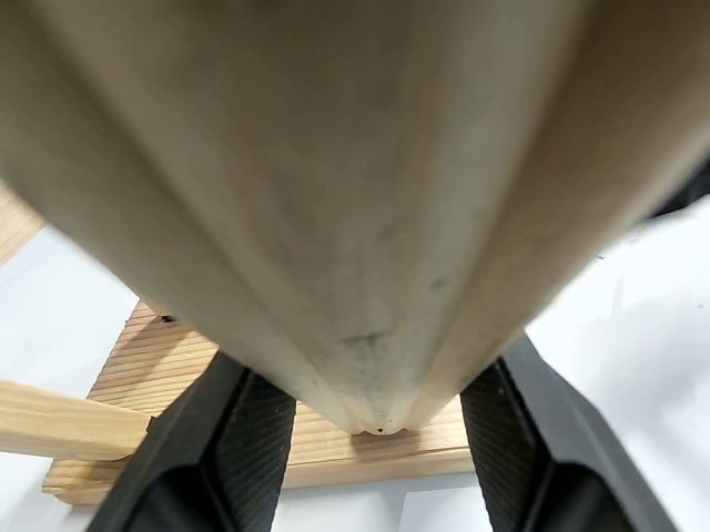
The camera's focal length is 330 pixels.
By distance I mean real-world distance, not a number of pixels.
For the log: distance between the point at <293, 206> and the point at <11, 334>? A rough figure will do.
367 millimeters
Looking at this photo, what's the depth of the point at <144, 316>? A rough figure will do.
226 millimeters
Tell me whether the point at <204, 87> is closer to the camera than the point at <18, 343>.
yes
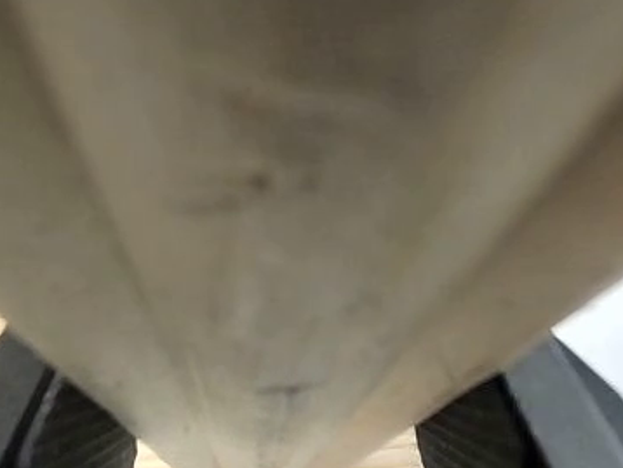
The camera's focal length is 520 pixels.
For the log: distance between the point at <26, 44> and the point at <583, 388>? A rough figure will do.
67 millimeters
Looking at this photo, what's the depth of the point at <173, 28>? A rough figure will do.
35 millimeters
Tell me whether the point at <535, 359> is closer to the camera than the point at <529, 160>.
no
